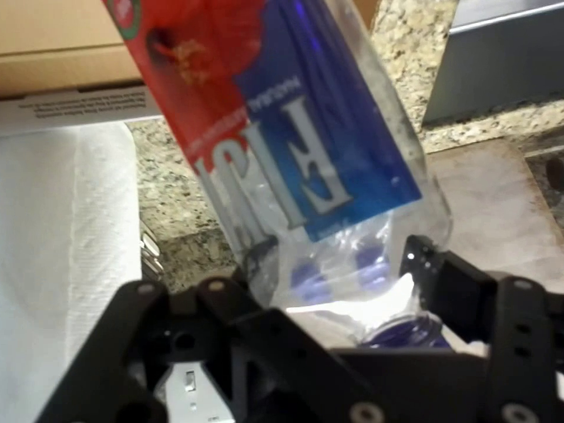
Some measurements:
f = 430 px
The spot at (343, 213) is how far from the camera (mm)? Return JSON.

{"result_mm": 123}

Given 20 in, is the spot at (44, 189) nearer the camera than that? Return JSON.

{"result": true}

